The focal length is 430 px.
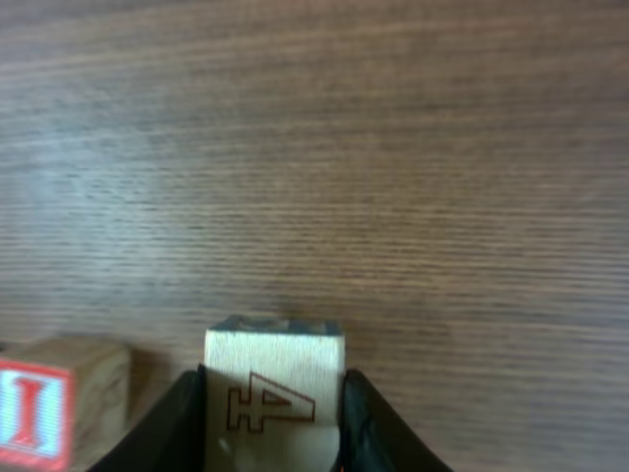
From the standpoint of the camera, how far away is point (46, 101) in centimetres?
14.7

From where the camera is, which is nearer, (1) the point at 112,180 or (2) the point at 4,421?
(2) the point at 4,421

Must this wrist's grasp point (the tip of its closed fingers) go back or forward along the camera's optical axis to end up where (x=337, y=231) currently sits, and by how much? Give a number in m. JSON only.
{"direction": "forward", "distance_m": 0.042}

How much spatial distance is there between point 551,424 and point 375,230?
75mm

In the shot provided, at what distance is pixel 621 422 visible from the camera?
0.13 meters

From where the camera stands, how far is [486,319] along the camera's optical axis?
0.13 meters

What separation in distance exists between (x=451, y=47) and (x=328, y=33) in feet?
0.13

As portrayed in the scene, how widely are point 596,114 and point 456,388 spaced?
8.9cm

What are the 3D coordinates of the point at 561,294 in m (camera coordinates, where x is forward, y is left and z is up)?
(0.130, -0.071, -0.017)

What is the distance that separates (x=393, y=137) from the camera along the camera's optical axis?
135 millimetres

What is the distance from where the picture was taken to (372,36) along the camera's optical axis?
136mm

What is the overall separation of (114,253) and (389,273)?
9.4cm

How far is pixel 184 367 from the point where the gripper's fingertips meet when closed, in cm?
5.8

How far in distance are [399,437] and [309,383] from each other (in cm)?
2.4

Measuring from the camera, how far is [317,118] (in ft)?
0.45

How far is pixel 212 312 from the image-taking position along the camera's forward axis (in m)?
0.14

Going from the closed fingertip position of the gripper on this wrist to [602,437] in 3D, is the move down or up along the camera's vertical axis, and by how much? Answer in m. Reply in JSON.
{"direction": "down", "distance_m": 0.023}

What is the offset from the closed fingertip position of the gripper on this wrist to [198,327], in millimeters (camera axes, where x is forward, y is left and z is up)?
(46, 30, 4)

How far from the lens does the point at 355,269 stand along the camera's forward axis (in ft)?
0.45

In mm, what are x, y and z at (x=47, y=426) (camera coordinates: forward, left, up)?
(112, 75, -54)

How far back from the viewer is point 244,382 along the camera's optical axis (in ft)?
0.28

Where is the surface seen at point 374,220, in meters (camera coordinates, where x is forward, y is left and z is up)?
(0.135, -0.018, 0.005)

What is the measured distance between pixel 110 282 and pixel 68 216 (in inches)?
1.13
